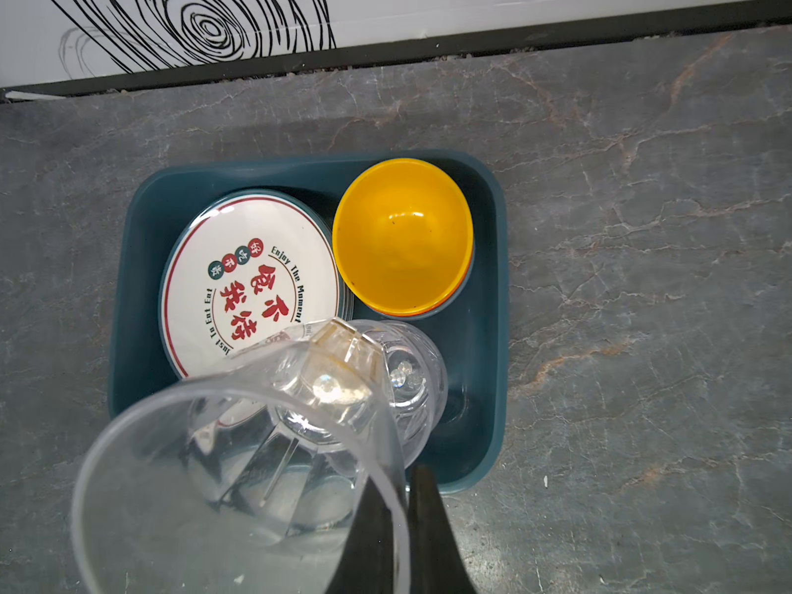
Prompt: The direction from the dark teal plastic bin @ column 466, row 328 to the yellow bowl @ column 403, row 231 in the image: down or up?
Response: up

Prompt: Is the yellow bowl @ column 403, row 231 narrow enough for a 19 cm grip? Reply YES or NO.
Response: YES

